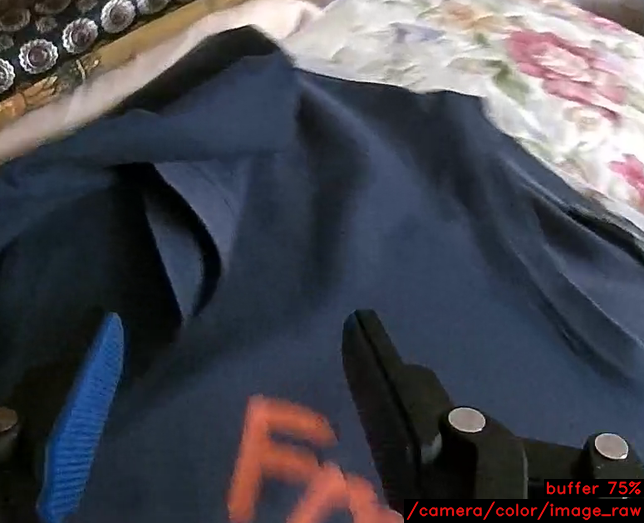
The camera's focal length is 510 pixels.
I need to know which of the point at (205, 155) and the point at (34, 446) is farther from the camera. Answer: point at (205, 155)
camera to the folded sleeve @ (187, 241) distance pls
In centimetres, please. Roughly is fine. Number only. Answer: 18
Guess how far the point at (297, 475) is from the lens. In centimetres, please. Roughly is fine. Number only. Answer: 14
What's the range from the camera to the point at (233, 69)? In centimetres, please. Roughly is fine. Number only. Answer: 21
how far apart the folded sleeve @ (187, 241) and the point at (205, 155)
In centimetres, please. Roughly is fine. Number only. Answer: 4
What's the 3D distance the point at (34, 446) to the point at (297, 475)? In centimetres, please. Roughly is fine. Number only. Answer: 9
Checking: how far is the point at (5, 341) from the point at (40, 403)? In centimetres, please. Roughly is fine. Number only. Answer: 9
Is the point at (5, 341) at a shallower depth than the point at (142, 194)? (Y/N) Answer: Y
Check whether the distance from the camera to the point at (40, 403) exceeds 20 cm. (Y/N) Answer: N
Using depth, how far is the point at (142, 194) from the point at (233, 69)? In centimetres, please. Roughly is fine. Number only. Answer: 7
